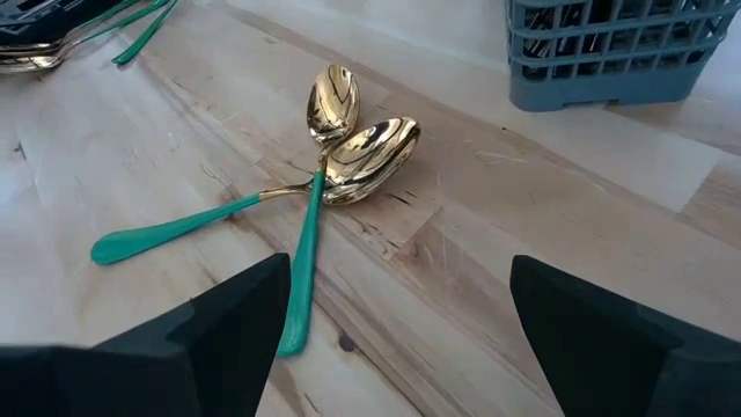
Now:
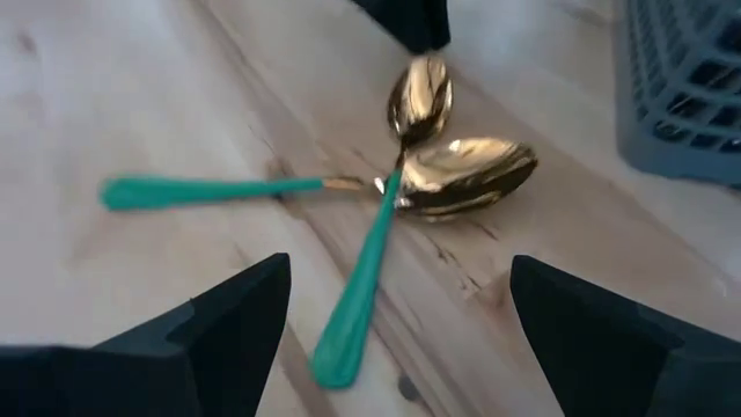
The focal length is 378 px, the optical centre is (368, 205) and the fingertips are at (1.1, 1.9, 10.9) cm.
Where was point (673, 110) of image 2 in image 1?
[533, 52]
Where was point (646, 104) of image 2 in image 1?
[509, 54]
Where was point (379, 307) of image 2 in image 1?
[318, 284]
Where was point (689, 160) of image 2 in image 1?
[559, 91]
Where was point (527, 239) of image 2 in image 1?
[437, 197]
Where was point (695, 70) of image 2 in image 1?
[524, 16]
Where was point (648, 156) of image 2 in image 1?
[531, 97]
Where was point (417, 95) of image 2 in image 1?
[326, 103]
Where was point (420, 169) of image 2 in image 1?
[333, 164]
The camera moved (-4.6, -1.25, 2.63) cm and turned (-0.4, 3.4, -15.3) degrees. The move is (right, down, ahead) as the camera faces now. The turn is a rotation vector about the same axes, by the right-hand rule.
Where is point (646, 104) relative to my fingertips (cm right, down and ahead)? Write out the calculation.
Same point in image 1: (509, 54)
Lens distortion: small
Without the rotation = (509, 54) rotated by (0.4, -3.4, 15.3) degrees = (519, 93)
Parallax in x = 519 - 646 = -127 px
Pixels from centre = 519 - 368 = 151 px
Depth = (focal length × move right - pixels from centre × move ahead) / parallax = (378 × (-4.6) - 151 × 2.63) / (-127) = (-1738.8 - 397.13) / (-127) = -2135.93 / (-127) = 16.8 cm
Right of the camera ≈ 12.5 cm
Down from the camera ≈ -4.6 cm
Offset = (right, down, depth) - fingertips = (12.5, -4.6, 16.8) - (1.1, 1.9, 10.9) = (11.4, -6.5, 5.9) cm
Would closing now pinch that exact spot? no
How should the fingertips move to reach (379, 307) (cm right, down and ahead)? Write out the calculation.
Same point in image 1: (318, 284)
Lens distortion: small
Without the rotation = (318, 284) rotated by (0.4, -3.4, 15.3) degrees = (276, 263)
Parallax in x = 276 - 379 = -103 px
Pixels from centre = 276 - 368 = -92 px
Depth = (focal length × move right - pixels from centre × move ahead) / parallax = (378 × (-4.6) - (-92) × 2.63) / (-103) = (-1738.8 - (-241.96)) / (-103) = -1496.84 / (-103) = 14.5 cm
Right of the camera = (x - centre x) × depth / focal length = (379 - 368) × 14.5 / 378 = 0.4 cm
Down from the camera = (y - centre y) × depth / focal length = (307 - 205) × 14.5 / 378 = 3.9 cm
Offset = (right, down, depth) - fingertips = (0.4, 3.9, 14.5) - (1.1, 1.9, 10.9) = (-0.7, 2.0, 3.6) cm
Would closing now pinch that exact spot? no
